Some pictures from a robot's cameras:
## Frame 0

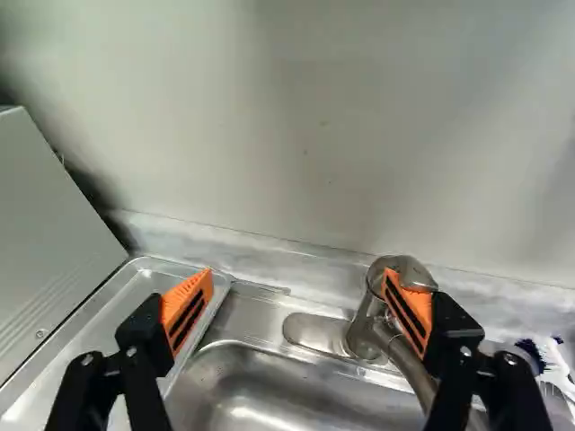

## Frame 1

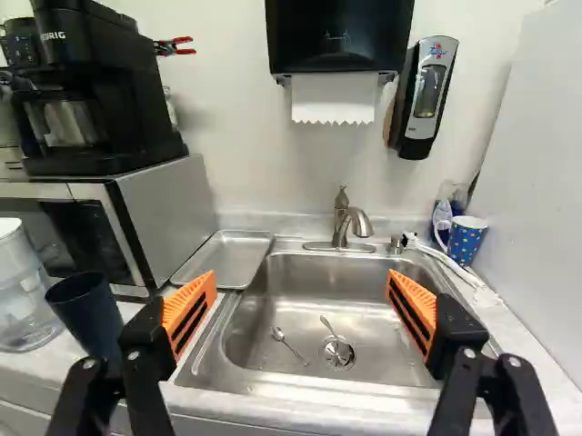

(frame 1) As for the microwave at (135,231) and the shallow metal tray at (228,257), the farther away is the shallow metal tray.
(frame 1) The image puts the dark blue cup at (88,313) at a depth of 35.8 centimetres.
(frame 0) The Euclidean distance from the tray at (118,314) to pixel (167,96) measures 38.5 centimetres.
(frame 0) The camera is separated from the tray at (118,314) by 38.5 centimetres.
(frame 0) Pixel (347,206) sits 31.4 centimetres from the camera.
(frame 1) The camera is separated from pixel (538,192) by 46.1 centimetres.
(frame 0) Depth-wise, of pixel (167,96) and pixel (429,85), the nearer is pixel (429,85).
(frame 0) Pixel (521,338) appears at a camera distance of 32.3 centimetres.
